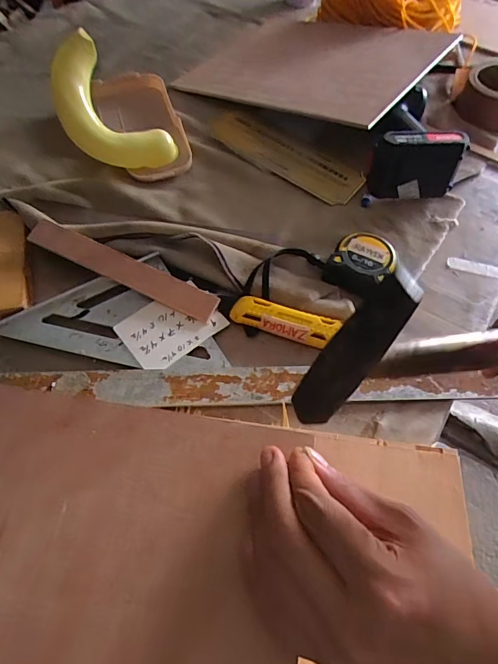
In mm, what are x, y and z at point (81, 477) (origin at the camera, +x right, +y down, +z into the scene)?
(-93, 81, 237)

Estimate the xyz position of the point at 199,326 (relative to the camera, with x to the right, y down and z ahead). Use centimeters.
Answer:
(-5.0, -0.6, 43.0)

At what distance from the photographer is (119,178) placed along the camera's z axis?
1.798 feet

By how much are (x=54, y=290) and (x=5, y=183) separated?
203 millimetres

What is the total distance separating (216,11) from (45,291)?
0.71 meters

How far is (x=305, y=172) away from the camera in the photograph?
57.7cm

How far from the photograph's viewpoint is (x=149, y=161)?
543 mm

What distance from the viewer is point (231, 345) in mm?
428

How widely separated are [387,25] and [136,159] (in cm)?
50.5

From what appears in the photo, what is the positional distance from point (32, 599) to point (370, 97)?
625mm

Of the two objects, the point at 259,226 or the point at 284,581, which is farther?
the point at 259,226

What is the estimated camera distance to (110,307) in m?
0.44

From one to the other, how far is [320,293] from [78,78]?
0.37 meters

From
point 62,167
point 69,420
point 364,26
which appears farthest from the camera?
point 364,26

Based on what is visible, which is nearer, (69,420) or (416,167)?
(69,420)

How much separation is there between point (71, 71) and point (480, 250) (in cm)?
52.2

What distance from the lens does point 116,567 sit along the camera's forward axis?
21.2 centimetres

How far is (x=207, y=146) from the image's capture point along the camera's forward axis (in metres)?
0.59

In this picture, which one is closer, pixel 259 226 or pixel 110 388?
pixel 110 388

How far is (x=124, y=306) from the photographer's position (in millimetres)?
438

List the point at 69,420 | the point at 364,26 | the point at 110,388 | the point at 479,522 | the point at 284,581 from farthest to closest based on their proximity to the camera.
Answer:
1. the point at 479,522
2. the point at 364,26
3. the point at 110,388
4. the point at 69,420
5. the point at 284,581

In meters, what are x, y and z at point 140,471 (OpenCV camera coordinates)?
(-0.061, 0.078, 0.239)

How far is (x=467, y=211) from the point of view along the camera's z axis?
1.807 feet
